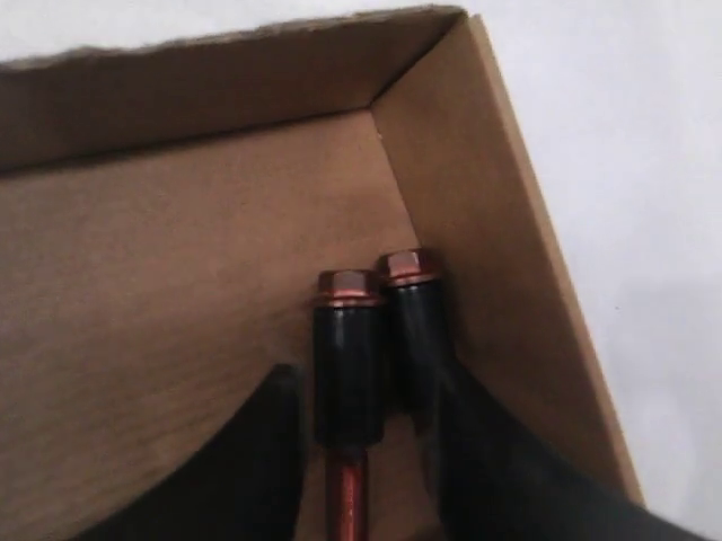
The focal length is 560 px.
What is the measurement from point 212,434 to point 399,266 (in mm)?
64

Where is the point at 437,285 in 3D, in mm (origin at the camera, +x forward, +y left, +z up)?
(149, -20, -10)

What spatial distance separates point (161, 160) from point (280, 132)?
0.033 m

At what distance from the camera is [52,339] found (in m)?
0.128

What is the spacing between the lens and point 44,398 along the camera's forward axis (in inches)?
4.97

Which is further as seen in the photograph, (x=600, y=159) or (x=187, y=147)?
(x=600, y=159)

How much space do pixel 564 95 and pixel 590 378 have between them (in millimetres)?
123

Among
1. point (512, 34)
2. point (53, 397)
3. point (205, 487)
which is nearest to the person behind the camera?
point (205, 487)

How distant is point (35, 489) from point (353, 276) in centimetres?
8.5

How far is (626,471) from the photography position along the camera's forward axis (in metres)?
0.117

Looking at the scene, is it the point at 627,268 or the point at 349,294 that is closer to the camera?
the point at 349,294

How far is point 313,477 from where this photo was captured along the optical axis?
0.147 metres

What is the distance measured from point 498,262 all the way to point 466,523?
0.061m

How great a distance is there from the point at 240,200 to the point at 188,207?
0.014 meters

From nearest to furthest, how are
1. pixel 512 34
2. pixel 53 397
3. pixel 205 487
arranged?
pixel 205 487 < pixel 53 397 < pixel 512 34

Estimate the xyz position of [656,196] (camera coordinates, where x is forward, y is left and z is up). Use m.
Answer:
(0.219, -0.115, 0.019)

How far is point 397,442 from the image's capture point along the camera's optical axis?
15.8 centimetres

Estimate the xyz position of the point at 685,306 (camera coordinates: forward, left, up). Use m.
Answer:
(0.220, -0.126, -0.023)

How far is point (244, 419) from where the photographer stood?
0.297 feet

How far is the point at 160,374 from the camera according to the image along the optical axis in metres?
0.136

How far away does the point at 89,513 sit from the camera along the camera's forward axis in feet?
0.416

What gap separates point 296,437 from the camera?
0.103m

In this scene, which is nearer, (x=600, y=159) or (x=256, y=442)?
(x=256, y=442)
